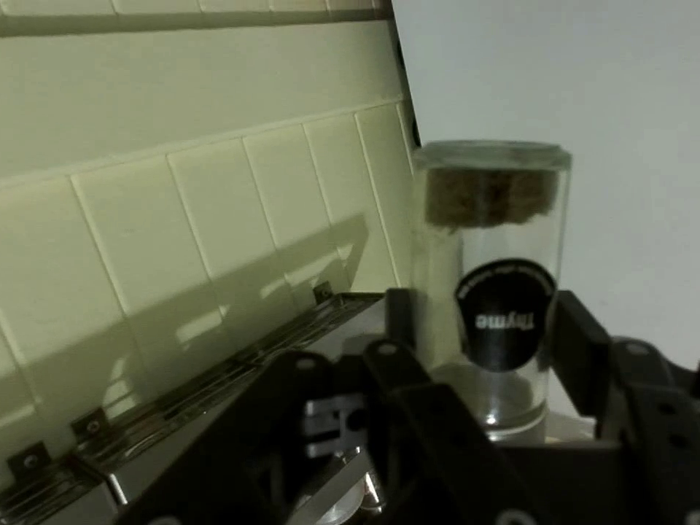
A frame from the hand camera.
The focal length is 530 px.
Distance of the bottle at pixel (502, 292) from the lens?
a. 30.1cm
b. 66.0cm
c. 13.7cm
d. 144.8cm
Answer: c. 13.7cm
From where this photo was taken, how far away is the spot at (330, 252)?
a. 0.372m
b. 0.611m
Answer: b. 0.611m
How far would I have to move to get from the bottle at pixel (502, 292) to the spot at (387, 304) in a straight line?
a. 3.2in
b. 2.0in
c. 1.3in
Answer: c. 1.3in
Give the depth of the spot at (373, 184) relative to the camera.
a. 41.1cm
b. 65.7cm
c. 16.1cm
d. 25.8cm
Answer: b. 65.7cm
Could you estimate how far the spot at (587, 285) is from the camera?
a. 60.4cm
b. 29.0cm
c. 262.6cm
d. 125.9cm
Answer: a. 60.4cm
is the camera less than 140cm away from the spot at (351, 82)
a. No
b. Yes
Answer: b. Yes
